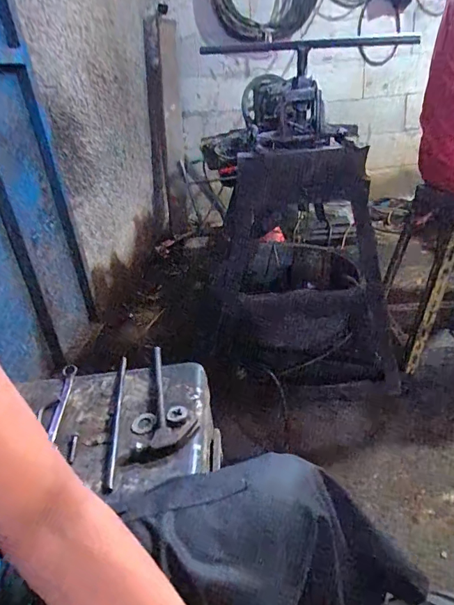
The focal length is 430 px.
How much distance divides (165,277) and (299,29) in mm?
1569

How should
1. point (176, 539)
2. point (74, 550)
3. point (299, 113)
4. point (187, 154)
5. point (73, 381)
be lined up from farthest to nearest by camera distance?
1. point (187, 154)
2. point (299, 113)
3. point (73, 381)
4. point (176, 539)
5. point (74, 550)

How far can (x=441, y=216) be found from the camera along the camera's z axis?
2077mm

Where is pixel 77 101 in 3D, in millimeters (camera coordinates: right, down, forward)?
(-599, -808, 1718)

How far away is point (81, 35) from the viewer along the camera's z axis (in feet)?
5.910

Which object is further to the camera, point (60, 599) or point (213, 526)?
point (213, 526)

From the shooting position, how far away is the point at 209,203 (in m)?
2.730

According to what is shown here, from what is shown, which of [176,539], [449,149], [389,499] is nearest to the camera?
[176,539]

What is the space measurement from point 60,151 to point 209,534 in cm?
152.8

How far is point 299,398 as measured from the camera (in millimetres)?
1320

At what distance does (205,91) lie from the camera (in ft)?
8.583

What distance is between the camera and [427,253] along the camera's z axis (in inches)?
78.76

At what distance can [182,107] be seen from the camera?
2.698 metres

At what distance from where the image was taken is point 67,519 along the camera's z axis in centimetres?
34.9

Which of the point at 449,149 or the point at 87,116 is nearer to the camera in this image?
the point at 449,149

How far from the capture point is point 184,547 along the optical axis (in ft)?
1.390

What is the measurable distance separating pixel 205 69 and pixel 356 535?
103.27 inches

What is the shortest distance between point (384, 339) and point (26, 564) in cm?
121.8

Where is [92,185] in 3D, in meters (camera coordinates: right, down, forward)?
(-0.570, -0.499, 1.824)

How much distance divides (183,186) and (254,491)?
258.5cm

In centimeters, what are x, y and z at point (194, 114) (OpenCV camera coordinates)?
(-20.3, -118.0, 268.5)

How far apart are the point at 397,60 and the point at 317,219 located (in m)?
0.886

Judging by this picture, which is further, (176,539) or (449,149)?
(449,149)
